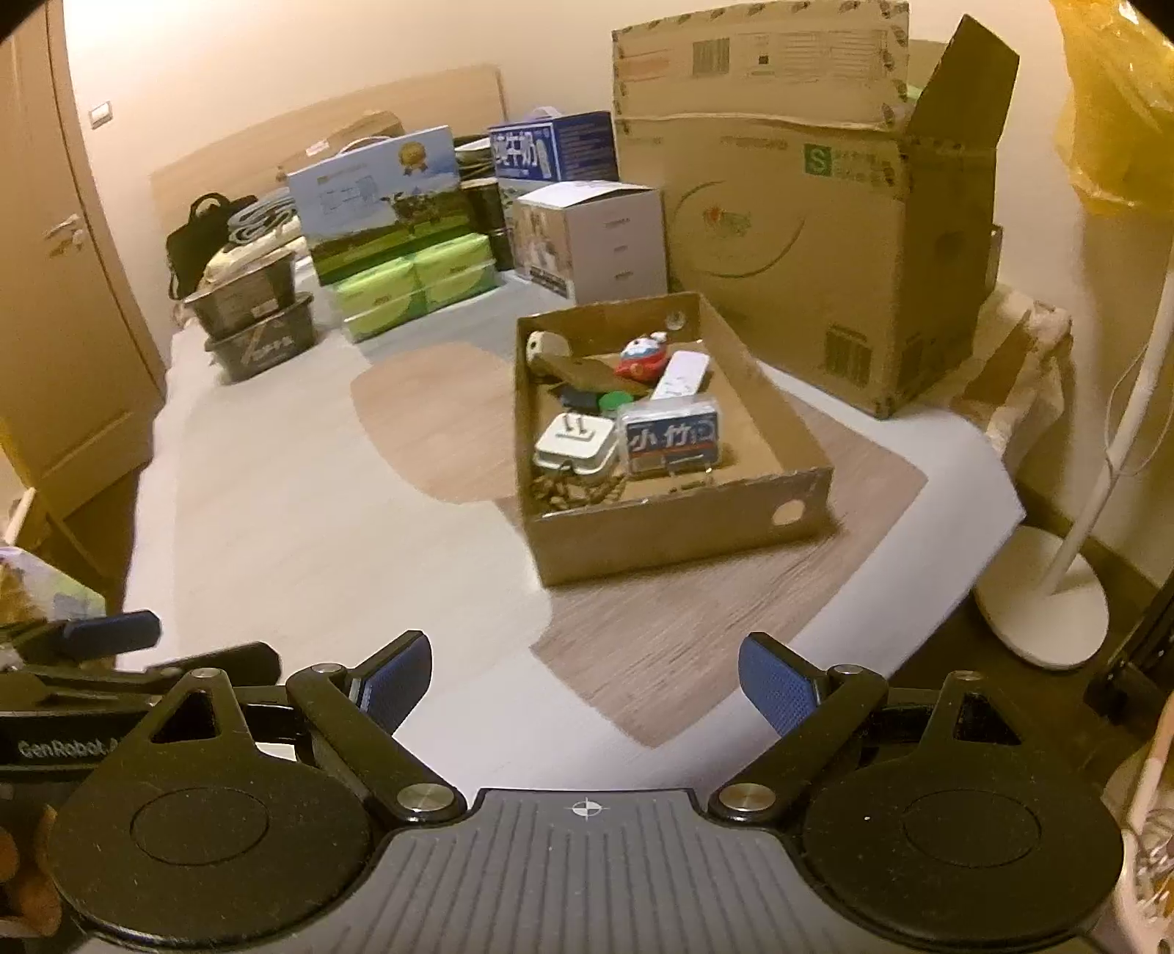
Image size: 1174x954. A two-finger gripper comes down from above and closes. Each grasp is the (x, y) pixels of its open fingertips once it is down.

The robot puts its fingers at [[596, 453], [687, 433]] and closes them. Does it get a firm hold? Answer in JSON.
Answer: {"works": false, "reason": "finger_hits_object"}

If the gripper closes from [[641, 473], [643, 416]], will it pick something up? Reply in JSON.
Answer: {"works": true}

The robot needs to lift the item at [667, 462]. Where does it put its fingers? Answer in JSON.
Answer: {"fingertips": [[615, 449], [722, 433]]}

